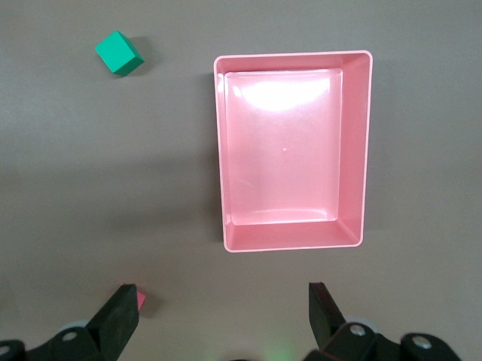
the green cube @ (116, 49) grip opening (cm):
5.4
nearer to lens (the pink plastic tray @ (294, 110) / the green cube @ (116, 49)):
green cube
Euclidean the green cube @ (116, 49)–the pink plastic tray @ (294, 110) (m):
0.324
